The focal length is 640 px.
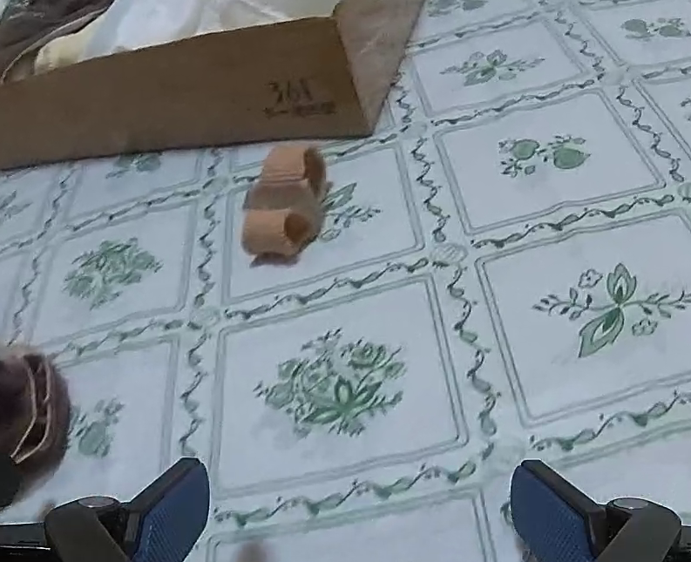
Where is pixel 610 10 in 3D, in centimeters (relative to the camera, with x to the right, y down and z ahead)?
(15.2, -15.8, 33.3)

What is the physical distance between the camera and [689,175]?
234mm

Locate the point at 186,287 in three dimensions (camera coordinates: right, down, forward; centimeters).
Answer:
(-6.8, 0.3, 27.1)

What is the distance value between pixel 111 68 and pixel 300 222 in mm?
144

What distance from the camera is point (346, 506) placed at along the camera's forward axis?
18.4 centimetres

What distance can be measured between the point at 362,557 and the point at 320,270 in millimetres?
118

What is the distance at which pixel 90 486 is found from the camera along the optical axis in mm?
214

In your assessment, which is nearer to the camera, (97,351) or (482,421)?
(482,421)

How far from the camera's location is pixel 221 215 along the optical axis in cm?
30.0

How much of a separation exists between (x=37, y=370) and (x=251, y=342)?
88mm

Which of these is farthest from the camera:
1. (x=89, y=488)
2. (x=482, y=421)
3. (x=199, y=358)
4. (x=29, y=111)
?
(x=29, y=111)

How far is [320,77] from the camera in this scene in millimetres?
290

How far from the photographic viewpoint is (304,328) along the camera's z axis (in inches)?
9.39

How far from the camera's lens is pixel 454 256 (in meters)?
0.24

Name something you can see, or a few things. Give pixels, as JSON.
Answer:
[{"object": "tan band", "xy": [283, 221]}]

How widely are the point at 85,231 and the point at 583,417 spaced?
0.26m

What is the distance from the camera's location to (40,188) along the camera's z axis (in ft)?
1.20

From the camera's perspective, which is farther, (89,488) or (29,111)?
(29,111)
